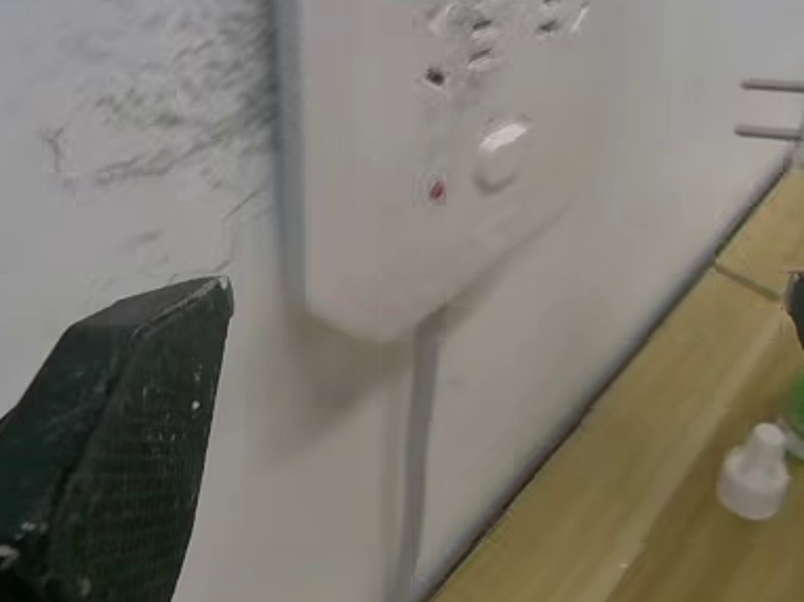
What's the overall length of the small white cap at x=752, y=483? Answer in a sentence. The longest visible dimension of the small white cap at x=752, y=483 is 1.6 inches.
What would you say the width of the small white cap at x=752, y=483 is? Answer in a sentence. A grasp on the small white cap at x=752, y=483 requires a jaw opening of about 1.0 inches.
what is distance of the small white cap at x=752, y=483 to the camera
Answer in a sentence. The range from the camera to the small white cap at x=752, y=483 is 13.8 inches.
